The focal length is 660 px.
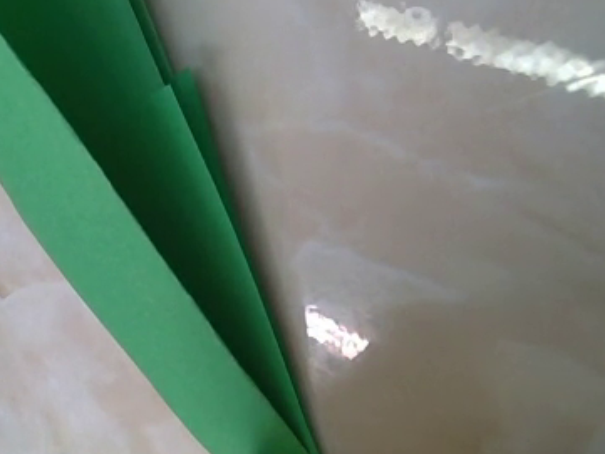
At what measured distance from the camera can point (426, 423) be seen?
0.074 metres

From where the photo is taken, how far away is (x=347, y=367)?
79mm

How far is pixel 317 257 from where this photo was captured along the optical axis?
78 mm

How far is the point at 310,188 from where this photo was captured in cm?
7.7

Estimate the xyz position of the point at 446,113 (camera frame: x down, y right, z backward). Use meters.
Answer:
(-0.011, 0.014, -0.066)

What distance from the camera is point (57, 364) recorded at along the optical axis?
0.117 meters

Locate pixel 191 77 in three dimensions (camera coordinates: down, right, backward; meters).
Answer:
(-0.019, -0.014, -0.083)

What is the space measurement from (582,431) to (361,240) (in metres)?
0.029

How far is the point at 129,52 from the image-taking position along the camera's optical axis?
0.270 ft

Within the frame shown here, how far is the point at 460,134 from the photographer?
0.066 m

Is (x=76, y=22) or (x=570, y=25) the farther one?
(x=76, y=22)

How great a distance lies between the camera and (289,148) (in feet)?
0.256

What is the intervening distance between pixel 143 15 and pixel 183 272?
0.033m

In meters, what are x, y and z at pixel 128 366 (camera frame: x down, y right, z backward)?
(0.023, -0.028, -0.105)

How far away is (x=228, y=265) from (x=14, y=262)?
0.190 ft

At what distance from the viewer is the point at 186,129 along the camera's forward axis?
0.266 feet

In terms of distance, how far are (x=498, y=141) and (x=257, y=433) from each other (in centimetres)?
4.8
